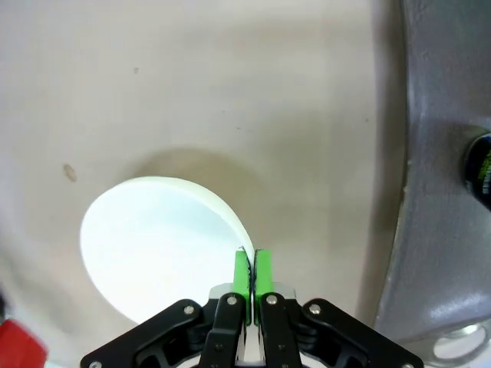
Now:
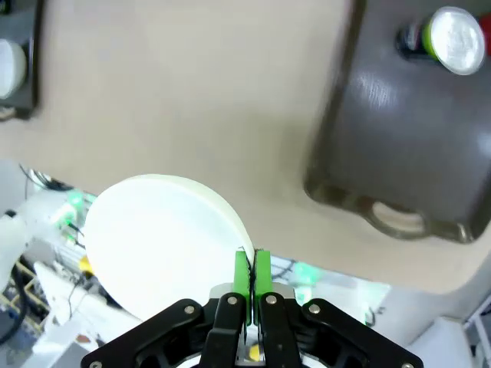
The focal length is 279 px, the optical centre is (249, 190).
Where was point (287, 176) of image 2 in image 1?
hidden
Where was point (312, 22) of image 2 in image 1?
[336, 185]
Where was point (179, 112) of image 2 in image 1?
hidden
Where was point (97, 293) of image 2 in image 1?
out of view
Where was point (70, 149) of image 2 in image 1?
[65, 348]
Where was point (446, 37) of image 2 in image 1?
out of view
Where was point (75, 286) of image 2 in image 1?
out of view
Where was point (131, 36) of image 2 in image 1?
[67, 246]
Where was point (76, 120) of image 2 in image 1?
[57, 326]
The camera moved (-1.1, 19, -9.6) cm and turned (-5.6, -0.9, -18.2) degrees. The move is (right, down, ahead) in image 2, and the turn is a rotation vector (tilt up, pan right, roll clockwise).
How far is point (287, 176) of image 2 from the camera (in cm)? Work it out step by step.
In image 1: hidden, so can't triangulate
Estimated depth ≈ 36.5 cm
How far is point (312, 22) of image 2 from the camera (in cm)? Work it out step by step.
In image 1: (336, 185)
Lens distortion: too large to triangulate
Estimated depth ≈ 27.2 cm
